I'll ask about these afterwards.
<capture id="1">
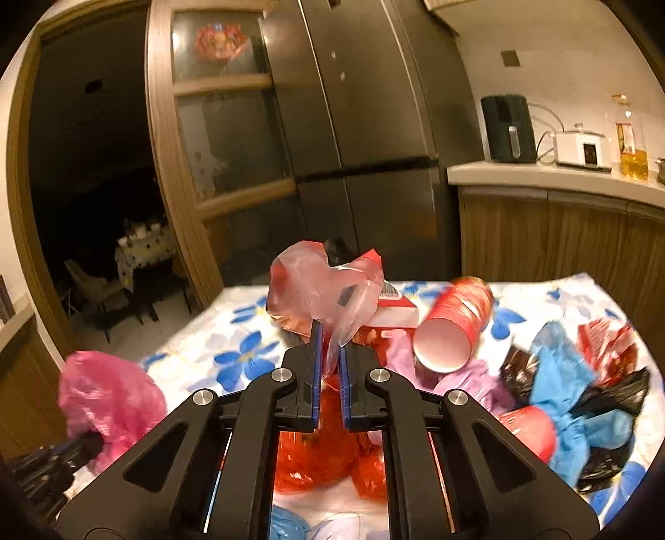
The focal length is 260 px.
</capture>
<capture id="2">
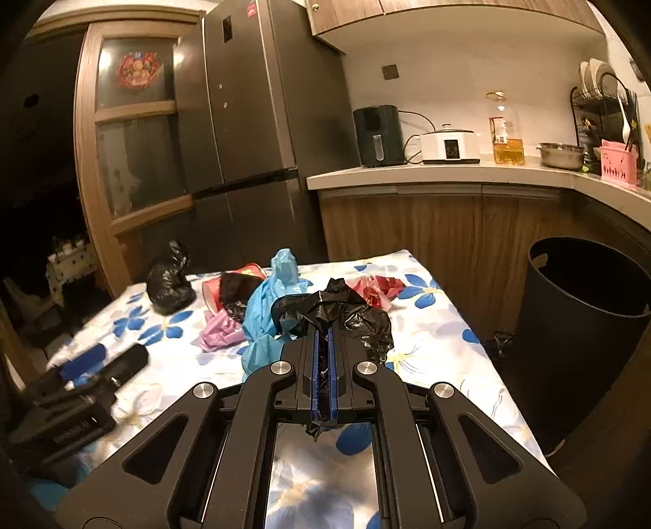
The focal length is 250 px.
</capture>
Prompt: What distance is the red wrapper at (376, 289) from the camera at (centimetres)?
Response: Around 28.9 cm

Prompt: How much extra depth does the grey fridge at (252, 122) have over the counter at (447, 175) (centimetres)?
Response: Around 13.8 cm

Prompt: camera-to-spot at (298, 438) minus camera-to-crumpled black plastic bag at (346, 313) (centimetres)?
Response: Around 3.4 cm

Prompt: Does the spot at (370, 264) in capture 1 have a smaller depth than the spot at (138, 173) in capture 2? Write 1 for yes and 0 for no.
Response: 1

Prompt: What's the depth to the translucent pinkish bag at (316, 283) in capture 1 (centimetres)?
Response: Around 12.9 cm

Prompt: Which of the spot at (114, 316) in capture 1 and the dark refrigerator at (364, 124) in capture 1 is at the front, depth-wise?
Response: The dark refrigerator at (364, 124) in capture 1

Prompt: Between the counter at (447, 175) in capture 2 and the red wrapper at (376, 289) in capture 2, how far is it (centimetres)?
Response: Around 58.8 cm

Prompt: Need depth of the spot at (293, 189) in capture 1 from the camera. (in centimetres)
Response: Around 125.0 cm

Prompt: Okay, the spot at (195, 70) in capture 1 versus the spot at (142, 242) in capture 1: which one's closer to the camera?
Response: The spot at (195, 70) in capture 1

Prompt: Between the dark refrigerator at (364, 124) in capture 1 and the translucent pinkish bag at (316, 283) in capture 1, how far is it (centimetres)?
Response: Around 79.8 cm

